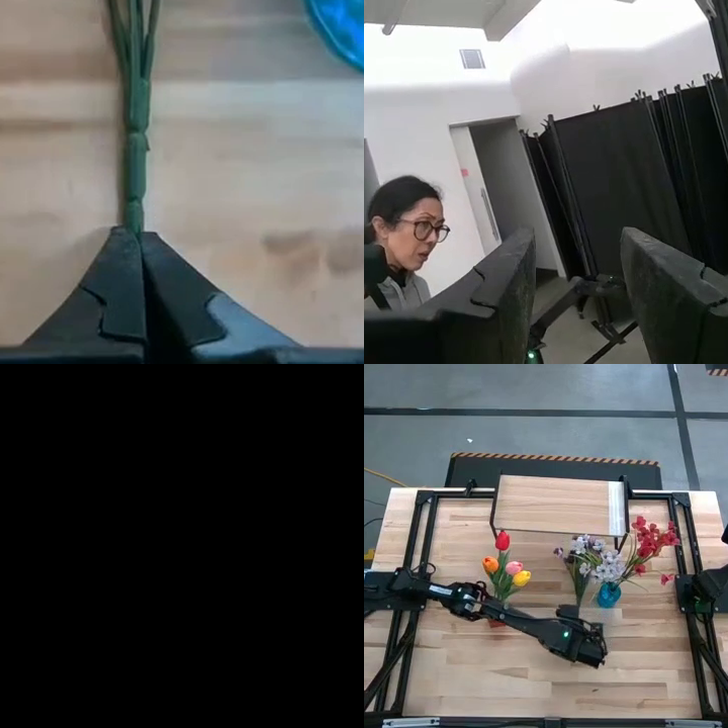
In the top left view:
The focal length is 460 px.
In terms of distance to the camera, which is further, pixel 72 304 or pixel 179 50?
pixel 179 50

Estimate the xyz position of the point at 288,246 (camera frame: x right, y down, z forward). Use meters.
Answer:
(0.024, 0.015, 0.114)

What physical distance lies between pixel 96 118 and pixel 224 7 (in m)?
0.044

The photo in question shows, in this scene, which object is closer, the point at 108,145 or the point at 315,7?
the point at 108,145

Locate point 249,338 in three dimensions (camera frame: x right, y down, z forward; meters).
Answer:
(0.009, 0.021, 0.064)

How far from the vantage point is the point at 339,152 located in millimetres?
123

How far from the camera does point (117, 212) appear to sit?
99 millimetres

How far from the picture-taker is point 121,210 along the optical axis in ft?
0.325

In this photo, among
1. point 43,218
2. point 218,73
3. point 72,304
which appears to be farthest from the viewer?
point 218,73

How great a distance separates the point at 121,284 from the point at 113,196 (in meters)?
0.027

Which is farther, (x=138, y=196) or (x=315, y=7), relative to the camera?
(x=315, y=7)

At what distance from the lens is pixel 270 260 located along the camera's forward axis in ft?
0.366

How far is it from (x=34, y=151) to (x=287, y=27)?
0.072 metres

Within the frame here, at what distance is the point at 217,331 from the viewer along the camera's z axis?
0.065 meters

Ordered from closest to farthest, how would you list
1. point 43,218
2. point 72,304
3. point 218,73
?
1. point 72,304
2. point 43,218
3. point 218,73

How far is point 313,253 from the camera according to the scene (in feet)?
0.382

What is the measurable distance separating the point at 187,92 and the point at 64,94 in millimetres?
29

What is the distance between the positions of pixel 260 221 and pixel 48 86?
58 millimetres

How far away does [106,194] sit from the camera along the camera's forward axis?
9.8cm

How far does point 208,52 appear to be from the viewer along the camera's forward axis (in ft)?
0.368

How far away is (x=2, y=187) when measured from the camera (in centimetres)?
8.9

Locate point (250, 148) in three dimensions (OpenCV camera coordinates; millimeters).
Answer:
(16, -8, 113)

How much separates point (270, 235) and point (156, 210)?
2.9 centimetres
